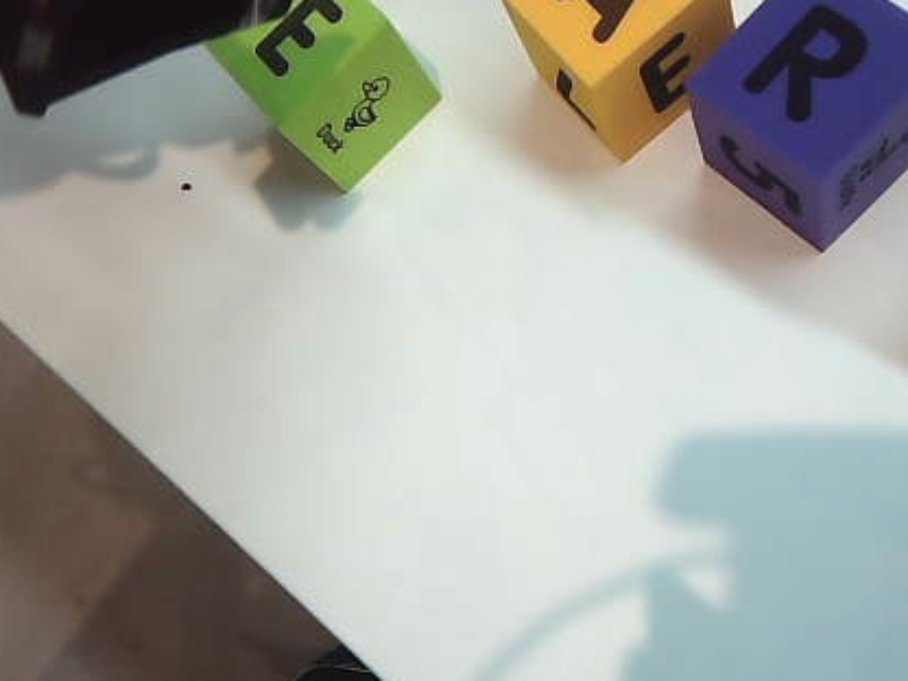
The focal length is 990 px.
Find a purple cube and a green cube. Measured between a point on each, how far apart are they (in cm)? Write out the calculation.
Purple cube: at (821, 99), depth ~ 26.8 cm
Green cube: at (332, 73), depth ~ 32.7 cm
Gap in the image plane ~ 14.2 cm
Depth gap = 32.7 - 26.8 = 5.9 cm
Straight-line distance = sqrt(gap in the image plane**2 + depth gap**2) = sqrt(14.2**2 + 5.9**2) = 15.4 cm
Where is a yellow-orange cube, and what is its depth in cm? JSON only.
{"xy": [618, 7], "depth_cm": 29.5}
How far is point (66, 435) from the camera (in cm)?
149.1
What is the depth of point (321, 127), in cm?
34.0
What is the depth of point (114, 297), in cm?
40.0
